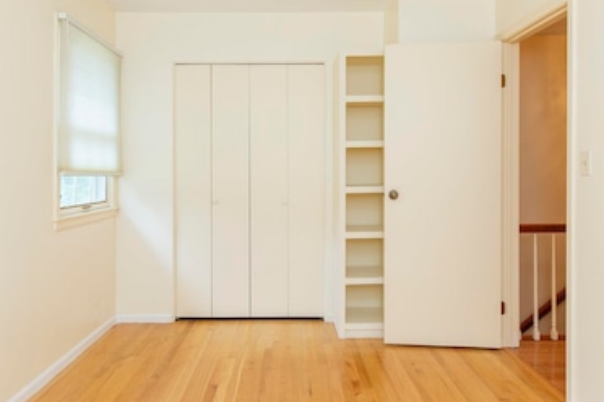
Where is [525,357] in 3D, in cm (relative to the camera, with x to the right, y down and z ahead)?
(139, 97, 314)

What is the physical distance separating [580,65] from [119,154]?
2958 millimetres

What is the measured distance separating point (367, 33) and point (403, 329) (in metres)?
2.17

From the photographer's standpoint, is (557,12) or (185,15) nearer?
(557,12)

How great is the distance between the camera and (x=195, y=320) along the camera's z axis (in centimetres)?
383

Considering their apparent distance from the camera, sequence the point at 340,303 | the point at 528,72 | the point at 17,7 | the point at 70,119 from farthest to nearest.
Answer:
the point at 528,72, the point at 340,303, the point at 70,119, the point at 17,7

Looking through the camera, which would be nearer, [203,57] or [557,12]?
[557,12]

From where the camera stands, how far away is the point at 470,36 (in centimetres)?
326

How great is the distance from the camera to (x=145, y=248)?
370 cm

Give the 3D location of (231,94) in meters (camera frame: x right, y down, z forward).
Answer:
(-0.55, -0.83, 3.73)

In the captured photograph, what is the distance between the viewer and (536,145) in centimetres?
415

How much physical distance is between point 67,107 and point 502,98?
2.67m

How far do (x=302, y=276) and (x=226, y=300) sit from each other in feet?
2.04

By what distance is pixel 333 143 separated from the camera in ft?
11.9

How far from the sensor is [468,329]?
3.21m

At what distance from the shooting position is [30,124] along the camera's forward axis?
2.42m

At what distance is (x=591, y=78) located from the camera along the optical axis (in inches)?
86.7

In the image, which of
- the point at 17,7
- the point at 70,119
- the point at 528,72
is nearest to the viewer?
the point at 17,7

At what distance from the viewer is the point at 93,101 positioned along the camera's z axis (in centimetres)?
311

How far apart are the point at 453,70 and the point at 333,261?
5.26 ft

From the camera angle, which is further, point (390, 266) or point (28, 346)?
point (390, 266)

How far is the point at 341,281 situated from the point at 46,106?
2144 millimetres

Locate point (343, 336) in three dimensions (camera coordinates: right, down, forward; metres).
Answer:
(0.28, 0.93, 3.42)
